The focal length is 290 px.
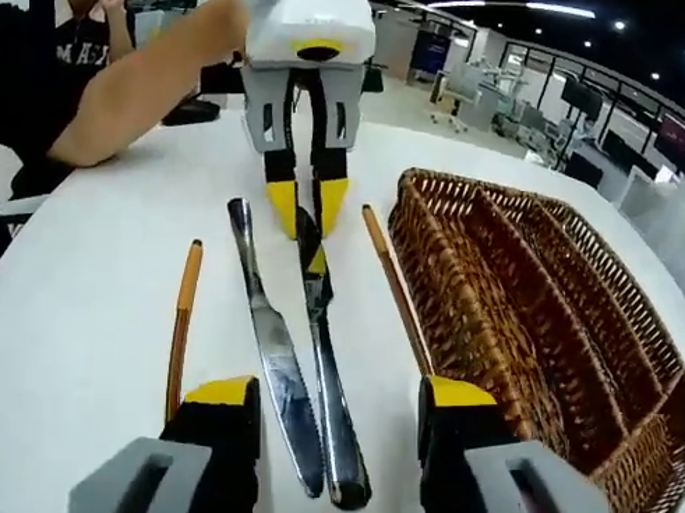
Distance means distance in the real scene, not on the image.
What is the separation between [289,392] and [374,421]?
48mm

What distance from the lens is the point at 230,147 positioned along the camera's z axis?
335 mm

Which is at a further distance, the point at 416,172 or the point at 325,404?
the point at 416,172

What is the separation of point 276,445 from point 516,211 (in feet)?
1.019

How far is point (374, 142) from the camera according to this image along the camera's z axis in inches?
16.26

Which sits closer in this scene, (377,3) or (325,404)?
(325,404)

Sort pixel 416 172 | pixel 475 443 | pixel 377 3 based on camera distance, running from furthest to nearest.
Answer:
pixel 377 3 > pixel 416 172 > pixel 475 443

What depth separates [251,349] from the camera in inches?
6.13

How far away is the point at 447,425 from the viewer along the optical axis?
7.4cm

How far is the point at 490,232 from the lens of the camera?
0.774ft

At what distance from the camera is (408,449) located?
13.0 cm

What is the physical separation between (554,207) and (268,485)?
38.1 centimetres

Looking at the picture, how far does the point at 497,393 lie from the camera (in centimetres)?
10.6

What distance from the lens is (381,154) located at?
1.263 feet

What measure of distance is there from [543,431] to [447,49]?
19.338 feet

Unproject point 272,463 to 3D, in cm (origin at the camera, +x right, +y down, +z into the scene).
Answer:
(-3.2, 9.9, 11.2)

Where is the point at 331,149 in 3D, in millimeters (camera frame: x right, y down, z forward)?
(-7, -74, 193)

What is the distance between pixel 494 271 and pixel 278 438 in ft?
0.687

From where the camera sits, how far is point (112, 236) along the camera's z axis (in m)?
0.186

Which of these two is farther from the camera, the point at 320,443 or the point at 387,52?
the point at 387,52

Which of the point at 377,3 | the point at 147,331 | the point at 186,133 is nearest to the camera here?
the point at 147,331

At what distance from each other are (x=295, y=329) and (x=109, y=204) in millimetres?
218

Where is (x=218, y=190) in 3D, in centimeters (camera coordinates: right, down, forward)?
(-12.0, -6.4, 26.0)
